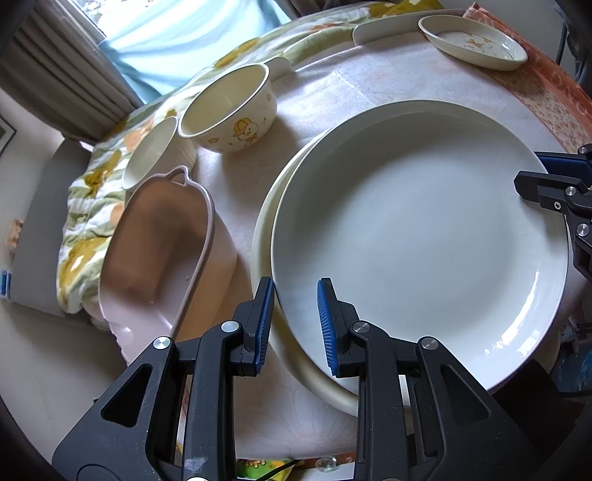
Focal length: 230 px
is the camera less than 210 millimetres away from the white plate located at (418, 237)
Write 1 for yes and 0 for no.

1

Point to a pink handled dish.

(159, 252)

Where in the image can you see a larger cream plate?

(261, 237)

